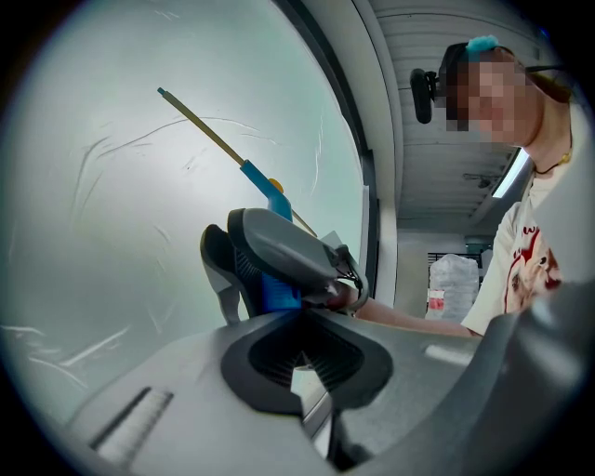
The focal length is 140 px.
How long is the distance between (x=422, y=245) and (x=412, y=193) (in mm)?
1073

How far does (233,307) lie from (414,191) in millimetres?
2876

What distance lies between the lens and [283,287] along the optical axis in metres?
0.091

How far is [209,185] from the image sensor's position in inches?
5.39

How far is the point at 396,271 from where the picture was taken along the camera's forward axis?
5.234ft

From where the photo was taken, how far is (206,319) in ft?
0.437

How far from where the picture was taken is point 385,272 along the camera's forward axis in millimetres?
1654

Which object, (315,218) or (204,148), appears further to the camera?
(315,218)

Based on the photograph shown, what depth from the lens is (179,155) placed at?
4.10 inches

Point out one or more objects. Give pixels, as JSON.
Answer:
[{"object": "squeegee", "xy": [265, 191]}, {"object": "glass", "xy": [112, 231]}]

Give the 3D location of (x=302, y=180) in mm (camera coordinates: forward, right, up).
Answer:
(302, 8, 133)

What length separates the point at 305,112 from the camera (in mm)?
310

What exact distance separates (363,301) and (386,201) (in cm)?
237.3

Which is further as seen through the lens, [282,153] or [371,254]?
[371,254]

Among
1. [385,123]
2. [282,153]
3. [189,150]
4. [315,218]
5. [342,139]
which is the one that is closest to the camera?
[189,150]

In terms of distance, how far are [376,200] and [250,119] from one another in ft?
4.018

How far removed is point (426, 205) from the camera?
2122mm

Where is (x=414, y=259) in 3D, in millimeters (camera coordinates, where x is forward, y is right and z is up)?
(1513, 1499, -266)
